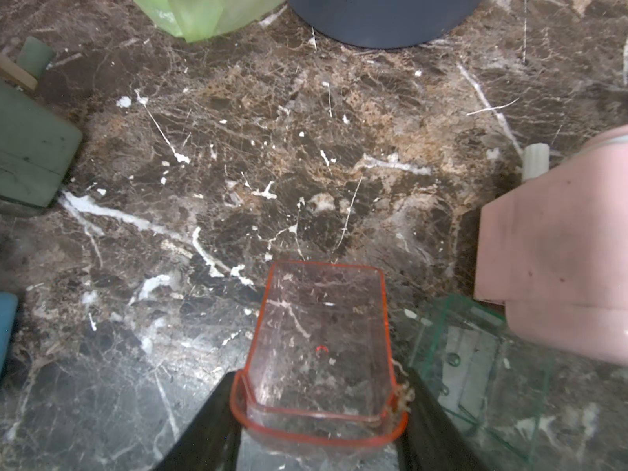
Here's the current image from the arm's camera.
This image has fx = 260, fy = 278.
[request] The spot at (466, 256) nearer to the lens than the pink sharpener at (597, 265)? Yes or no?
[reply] No
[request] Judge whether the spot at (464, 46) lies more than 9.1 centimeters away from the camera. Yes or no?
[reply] Yes
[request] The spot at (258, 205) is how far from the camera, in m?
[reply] ~0.161 meters
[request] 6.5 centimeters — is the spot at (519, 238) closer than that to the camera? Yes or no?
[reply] No
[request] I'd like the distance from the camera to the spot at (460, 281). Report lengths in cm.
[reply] ~14.8 centimeters
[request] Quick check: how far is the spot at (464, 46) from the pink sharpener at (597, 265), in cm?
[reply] ~16.0 centimeters
